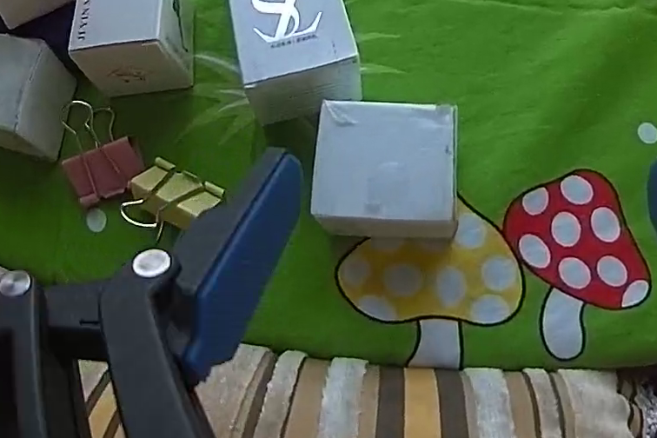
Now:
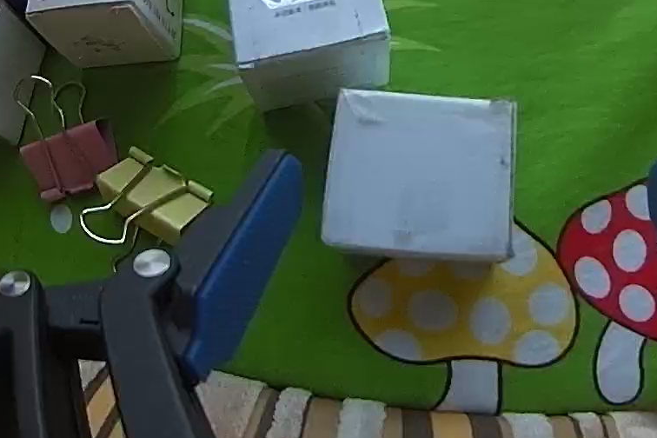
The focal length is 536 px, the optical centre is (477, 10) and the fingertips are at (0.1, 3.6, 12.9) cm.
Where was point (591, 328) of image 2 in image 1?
[536, 293]
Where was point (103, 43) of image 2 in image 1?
[131, 75]
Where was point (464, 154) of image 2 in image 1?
[418, 146]
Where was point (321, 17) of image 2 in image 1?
[306, 47]
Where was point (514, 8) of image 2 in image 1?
[463, 35]
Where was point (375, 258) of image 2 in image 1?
[356, 238]
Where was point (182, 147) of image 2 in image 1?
[198, 156]
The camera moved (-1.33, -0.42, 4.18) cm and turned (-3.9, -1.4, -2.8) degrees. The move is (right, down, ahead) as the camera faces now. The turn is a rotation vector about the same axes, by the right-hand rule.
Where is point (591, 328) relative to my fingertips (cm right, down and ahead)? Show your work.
Same point in image 1: (536, 293)
Lens distortion: too large to triangulate
Estimated depth ≈ 13.7 cm
Right of the camera ≈ 3.4 cm
Down from the camera ≈ 9.5 cm
Offset = (right, down, depth) - fingertips = (3.4, 9.5, 13.7) - (0.1, 3.6, 12.9) = (3.3, 5.9, 0.8) cm
Would the fingertips close on that exact spot? no
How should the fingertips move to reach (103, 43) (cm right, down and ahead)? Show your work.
Same point in image 1: (131, 75)
Lens distortion: significant, but it mostly cancels in the depth
Corrected for the turn = (131, 75) rotated by (3.9, 1.4, 2.8) degrees = (149, 21)
Parallax in x = 149 - 103 = 46 px
Pixels from centre = 149 - 477 = -328 px
Depth = (focal length · move right - pixels from centre · move ahead) / parallax = (536 · (-1.33) - (-328) · 4.18) / 46 = (-712.88 - (-1371.04)) / 46 = 658.16 / 46 = 14.3 cm
Right of the camera ≈ -12.1 cm
Down from the camera ≈ 1.1 cm
Offset = (right, down, depth) - fingertips = (-12.1, 1.1, 14.3) - (0.1, 3.6, 12.9) = (-12.2, -2.5, 1.4) cm
Would the fingertips close on that exact spot? no
